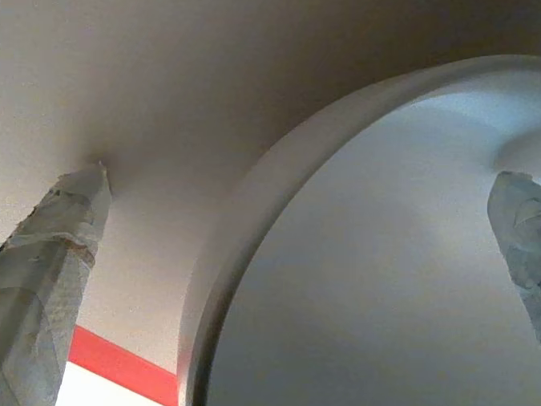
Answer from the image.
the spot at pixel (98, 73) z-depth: 12.0 centimetres.
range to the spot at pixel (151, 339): 13.6 centimetres.
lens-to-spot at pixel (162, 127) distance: 12.7 centimetres.
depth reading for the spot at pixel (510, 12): 15.6 centimetres.
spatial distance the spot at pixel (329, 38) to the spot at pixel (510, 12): 6.0 centimetres.
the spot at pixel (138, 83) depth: 12.3 centimetres.
